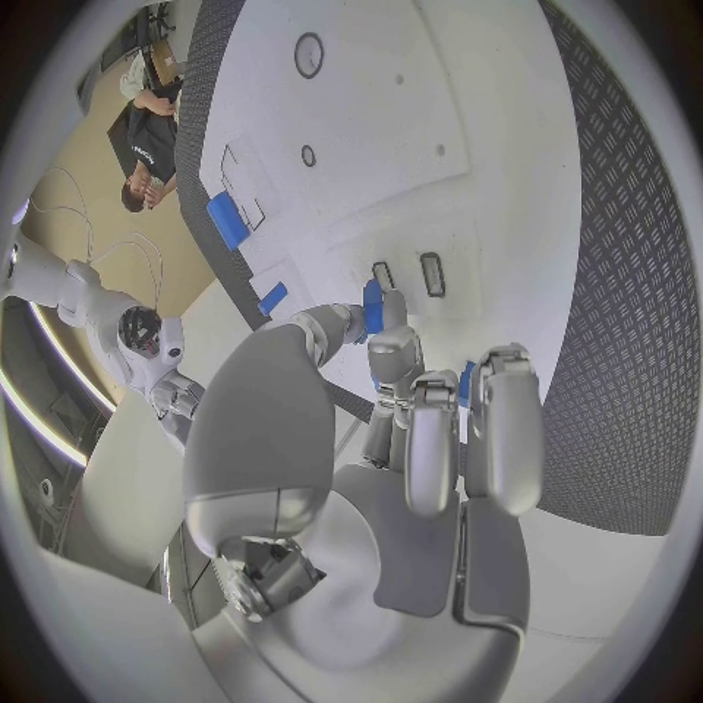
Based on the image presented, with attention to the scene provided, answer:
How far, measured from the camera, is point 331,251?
0.504ft

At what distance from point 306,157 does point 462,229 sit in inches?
4.07

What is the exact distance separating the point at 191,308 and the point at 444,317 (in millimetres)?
1779

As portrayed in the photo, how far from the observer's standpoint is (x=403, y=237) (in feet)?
0.348

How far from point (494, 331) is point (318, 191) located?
0.138 metres

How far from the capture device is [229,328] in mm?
1356

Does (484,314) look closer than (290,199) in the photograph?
Yes

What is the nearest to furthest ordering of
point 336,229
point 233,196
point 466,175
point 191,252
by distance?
point 466,175 → point 336,229 → point 233,196 → point 191,252

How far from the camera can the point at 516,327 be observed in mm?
92

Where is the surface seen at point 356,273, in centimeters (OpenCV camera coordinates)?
(0.2, -5.0, 15.1)

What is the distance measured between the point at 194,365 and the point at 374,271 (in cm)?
159.8

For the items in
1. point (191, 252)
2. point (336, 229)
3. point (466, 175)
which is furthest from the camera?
point (191, 252)

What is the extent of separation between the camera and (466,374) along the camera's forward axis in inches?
5.14

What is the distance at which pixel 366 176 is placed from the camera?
0.093m

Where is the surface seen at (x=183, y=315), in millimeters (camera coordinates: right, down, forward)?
(-1324, -229, 1210)

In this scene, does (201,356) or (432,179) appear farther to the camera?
(201,356)

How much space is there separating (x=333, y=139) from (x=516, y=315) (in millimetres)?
130

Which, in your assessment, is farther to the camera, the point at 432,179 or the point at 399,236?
the point at 399,236

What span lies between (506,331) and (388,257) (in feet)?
0.271

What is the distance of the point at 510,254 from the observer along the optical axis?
74 mm

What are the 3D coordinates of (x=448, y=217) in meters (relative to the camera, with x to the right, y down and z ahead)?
(0.047, -0.053, 0.083)

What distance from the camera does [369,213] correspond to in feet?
0.363

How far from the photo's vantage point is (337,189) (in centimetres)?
11.0
